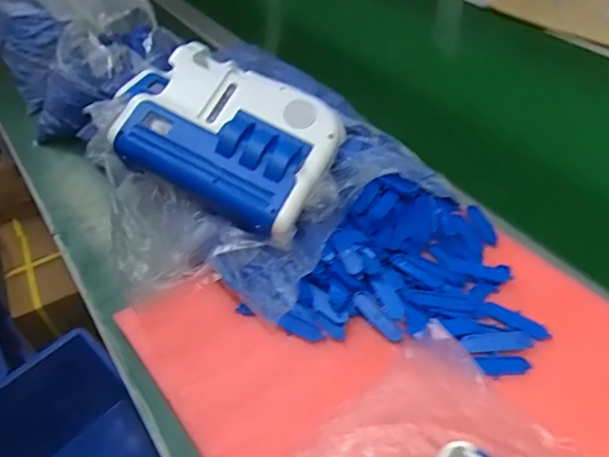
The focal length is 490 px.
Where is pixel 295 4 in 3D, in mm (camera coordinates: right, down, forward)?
(-25, -648, 1442)

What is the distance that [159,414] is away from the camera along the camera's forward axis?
389 mm

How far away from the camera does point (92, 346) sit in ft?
3.35

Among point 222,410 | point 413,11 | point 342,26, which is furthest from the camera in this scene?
point 342,26

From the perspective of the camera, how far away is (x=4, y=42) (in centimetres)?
65.2

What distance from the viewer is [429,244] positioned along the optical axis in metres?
0.47

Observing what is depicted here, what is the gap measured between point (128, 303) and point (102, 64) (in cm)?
33.2

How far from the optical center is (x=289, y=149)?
1.434 ft

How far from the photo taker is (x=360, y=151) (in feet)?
1.76

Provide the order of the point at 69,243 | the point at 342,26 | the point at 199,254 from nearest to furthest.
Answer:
the point at 199,254, the point at 69,243, the point at 342,26

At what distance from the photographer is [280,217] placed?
0.42 meters

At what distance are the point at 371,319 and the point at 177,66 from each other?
29.5cm

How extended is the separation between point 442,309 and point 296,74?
1.176ft

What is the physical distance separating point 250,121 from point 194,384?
23.1 cm

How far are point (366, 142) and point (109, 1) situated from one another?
0.38 meters

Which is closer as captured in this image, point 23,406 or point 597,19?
point 597,19

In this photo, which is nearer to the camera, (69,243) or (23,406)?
(69,243)

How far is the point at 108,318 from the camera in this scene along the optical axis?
456 millimetres

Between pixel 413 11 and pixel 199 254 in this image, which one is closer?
pixel 199 254

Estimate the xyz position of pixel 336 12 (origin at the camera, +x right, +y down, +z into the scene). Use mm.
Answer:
(92, -598, 1379)

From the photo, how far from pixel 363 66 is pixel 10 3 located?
0.92 metres

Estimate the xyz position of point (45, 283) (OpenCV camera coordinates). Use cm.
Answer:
(-58.4, 12.4, 111.6)

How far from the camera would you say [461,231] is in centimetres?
47.9
